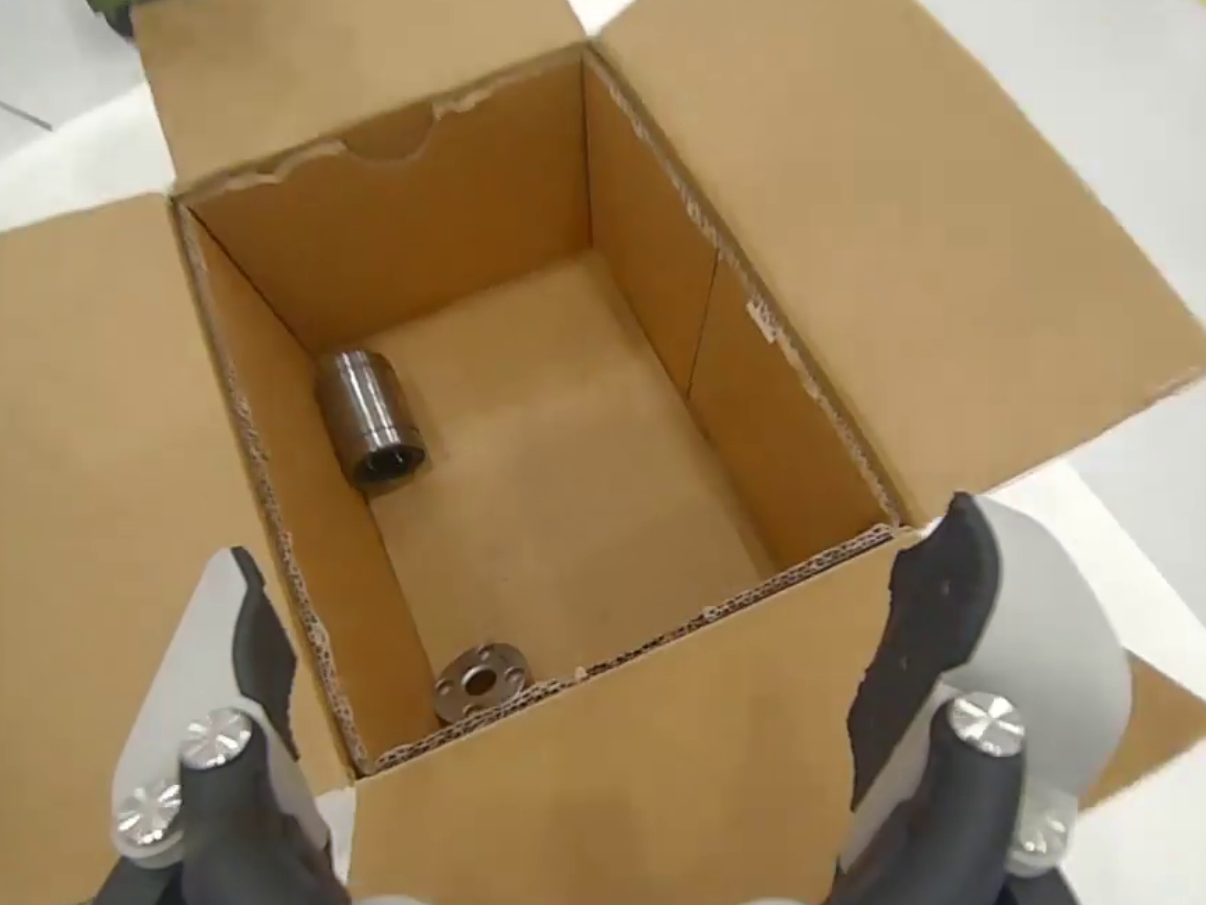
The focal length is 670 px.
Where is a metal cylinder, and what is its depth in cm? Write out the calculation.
Pixel: (371, 416)
Endpoints: (339, 352), (395, 485)
Size in the image = √((395 - 339)² + (485 - 352)²) = 144 px
True size ≈ 8.8 cm
Depth = focal length × true size / size in the image = 670 × 8.8 / 144 = 40.9 cm
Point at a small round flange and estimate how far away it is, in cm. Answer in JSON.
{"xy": [483, 676], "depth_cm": 38.5}
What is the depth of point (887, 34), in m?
0.285
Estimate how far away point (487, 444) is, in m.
0.442
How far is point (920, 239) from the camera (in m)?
0.268
